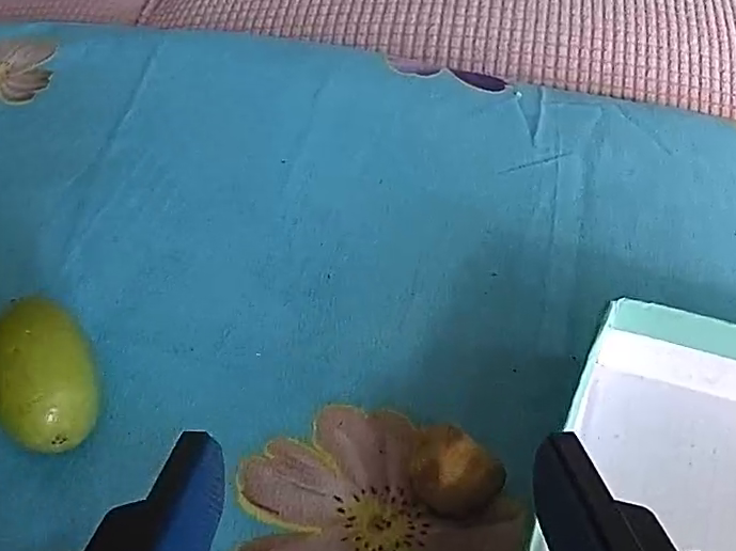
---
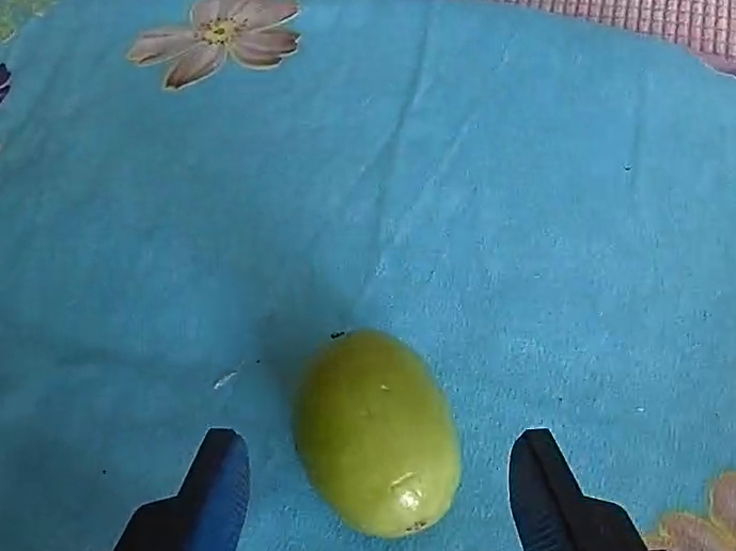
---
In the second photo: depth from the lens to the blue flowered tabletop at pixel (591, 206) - 20.5 centimetres
